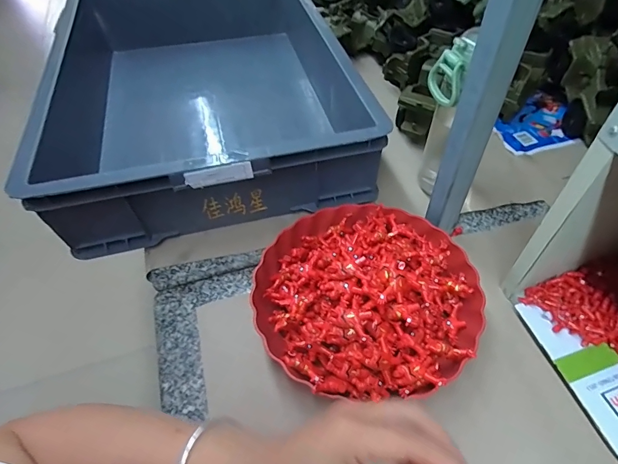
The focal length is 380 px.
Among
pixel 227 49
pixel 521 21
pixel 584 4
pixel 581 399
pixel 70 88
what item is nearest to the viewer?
pixel 521 21

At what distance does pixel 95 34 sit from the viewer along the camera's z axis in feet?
2.499

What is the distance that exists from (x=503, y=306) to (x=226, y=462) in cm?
34.2

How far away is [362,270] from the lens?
1.243 feet

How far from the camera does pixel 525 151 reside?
62.2 cm

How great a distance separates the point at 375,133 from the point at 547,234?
22.2cm

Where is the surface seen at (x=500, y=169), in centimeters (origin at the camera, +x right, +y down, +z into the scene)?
(30.5, -9.7, 58.9)

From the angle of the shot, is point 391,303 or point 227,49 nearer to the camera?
point 391,303

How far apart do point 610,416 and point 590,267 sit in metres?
0.174

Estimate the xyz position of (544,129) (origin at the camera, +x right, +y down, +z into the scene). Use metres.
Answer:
(0.423, -0.182, 0.663)

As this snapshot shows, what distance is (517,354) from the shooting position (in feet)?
1.305

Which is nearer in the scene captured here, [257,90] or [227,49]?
[257,90]

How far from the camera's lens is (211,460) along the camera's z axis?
10.24 inches

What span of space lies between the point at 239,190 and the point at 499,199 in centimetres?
37.8

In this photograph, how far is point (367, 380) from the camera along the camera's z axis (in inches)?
12.94

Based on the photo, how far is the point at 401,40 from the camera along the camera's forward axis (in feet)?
2.383

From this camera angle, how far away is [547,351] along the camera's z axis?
0.383 m

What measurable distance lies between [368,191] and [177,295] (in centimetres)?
28.8

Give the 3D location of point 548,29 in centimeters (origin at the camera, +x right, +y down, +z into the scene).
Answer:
(44.8, -37.5, 70.0)

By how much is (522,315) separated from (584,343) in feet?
0.217

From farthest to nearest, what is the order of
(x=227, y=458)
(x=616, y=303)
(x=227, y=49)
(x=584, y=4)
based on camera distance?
(x=227, y=49) > (x=584, y=4) > (x=616, y=303) > (x=227, y=458)

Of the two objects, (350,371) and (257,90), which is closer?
(350,371)

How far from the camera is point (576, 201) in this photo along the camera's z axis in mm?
319
